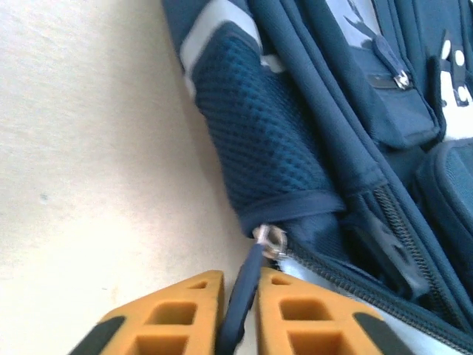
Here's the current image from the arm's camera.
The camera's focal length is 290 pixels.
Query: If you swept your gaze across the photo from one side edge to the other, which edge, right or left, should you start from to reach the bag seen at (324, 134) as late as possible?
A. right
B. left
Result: B
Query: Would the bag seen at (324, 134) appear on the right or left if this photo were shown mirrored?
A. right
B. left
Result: B
